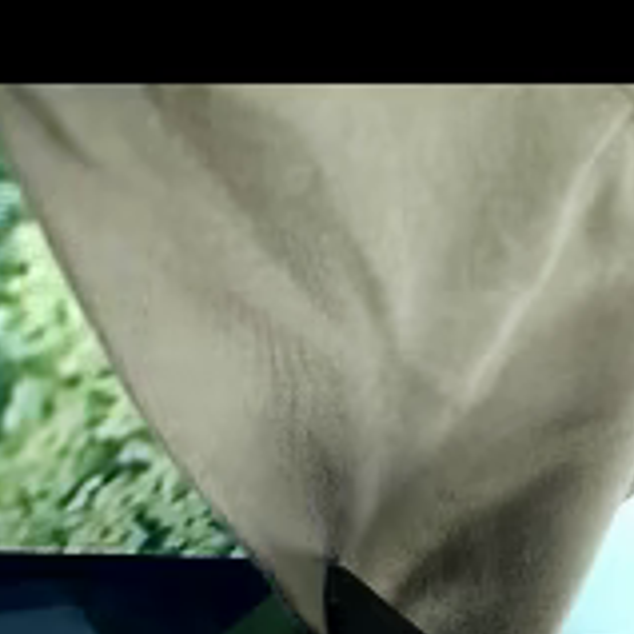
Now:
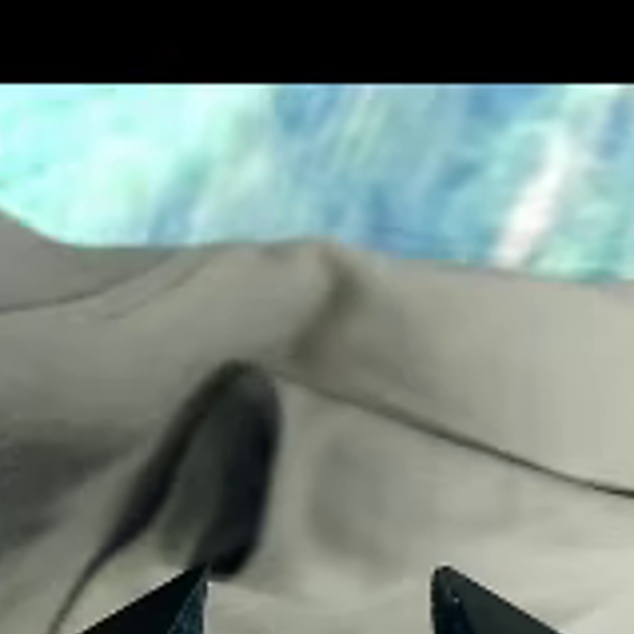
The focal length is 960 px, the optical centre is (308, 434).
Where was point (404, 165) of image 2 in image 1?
out of view
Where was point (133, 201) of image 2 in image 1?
out of view
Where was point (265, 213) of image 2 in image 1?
out of view
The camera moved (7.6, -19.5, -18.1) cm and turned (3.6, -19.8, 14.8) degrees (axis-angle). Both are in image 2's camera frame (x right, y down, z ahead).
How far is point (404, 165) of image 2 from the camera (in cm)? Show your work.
In image 1: out of view, so can't triangulate
Depth: about 21.2 cm
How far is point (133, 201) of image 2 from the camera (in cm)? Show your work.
In image 1: out of view, so can't triangulate
Depth: about 18.4 cm
